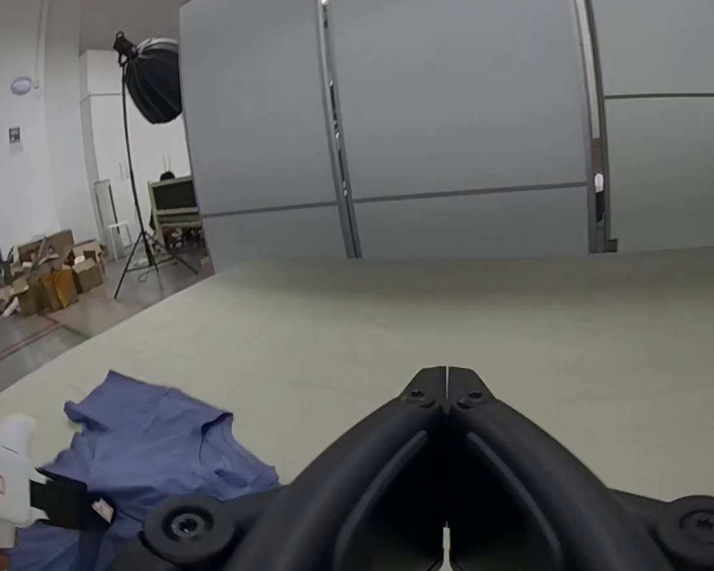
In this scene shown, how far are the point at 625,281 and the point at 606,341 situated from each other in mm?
257

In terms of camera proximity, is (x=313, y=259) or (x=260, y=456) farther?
(x=313, y=259)

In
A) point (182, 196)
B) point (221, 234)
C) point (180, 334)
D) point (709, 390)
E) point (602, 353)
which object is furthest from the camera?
point (182, 196)

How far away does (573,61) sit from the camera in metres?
0.964

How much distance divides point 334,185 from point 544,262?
971mm

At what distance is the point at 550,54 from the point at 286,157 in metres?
1.186

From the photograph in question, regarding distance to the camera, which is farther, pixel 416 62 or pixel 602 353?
pixel 416 62

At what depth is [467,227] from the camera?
1386 millimetres

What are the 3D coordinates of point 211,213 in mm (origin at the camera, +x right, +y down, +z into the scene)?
(-819, -362, 1990)

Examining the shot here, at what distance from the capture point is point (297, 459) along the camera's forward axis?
459mm

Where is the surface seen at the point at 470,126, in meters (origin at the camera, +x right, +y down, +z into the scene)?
(0.399, -0.575, 1.227)

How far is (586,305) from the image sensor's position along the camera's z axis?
630mm

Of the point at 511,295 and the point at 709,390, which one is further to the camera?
the point at 511,295

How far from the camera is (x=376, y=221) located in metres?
1.549

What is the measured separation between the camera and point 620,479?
0.295 meters

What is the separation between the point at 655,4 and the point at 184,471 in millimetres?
1721

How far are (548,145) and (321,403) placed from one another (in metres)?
1.132

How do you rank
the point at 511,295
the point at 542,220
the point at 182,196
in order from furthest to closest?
the point at 182,196, the point at 542,220, the point at 511,295

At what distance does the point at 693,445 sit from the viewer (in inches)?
11.06

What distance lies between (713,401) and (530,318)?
0.367 meters

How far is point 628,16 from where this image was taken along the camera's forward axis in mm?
792

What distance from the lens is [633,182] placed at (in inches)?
40.05

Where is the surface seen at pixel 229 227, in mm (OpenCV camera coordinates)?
(-696, -288, 1960)
